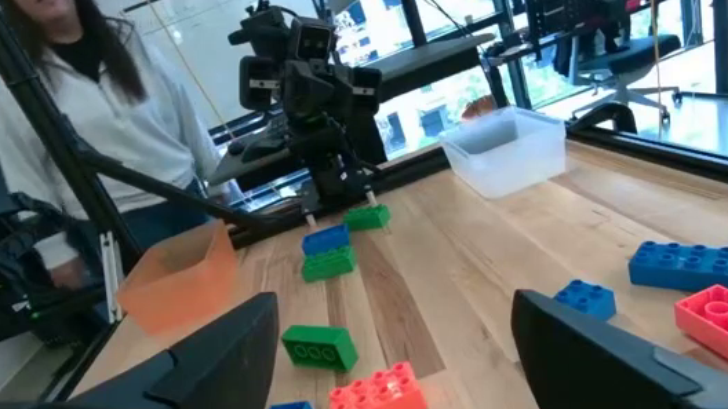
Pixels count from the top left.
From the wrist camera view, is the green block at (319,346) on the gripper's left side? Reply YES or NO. YES
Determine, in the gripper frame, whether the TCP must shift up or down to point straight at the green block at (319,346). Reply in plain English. To aim directly at the green block at (319,346), the end effector must shift, in its own frame, down.
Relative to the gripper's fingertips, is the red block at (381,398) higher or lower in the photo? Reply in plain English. In the photo, the red block at (381,398) appears lower than the gripper's fingertips.
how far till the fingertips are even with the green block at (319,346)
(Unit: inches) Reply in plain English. In the gripper's forward direction, the gap from the tips to the green block at (319,346) measures 9.0 inches.
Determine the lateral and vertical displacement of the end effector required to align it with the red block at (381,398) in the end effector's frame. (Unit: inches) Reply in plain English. To line the gripper up with the red block at (381,398) in its own frame, it should move 0.2 inches right and 6.4 inches down.
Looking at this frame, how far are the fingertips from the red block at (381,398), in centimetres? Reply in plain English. The separation between the fingertips and the red block at (381,398) measures 22.4 centimetres.
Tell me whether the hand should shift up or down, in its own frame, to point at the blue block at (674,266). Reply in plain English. For pointing at the blue block at (674,266), the required vertical shift in the gripper frame is down.
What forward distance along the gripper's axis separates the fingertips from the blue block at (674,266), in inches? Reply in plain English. Along the gripper's pointing direction, the blue block at (674,266) lies ahead of the fingertips by 7.9 inches.
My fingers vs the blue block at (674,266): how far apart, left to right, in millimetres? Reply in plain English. The horizontal offset in the image from the tool tip to the blue block at (674,266) is 222 millimetres right.
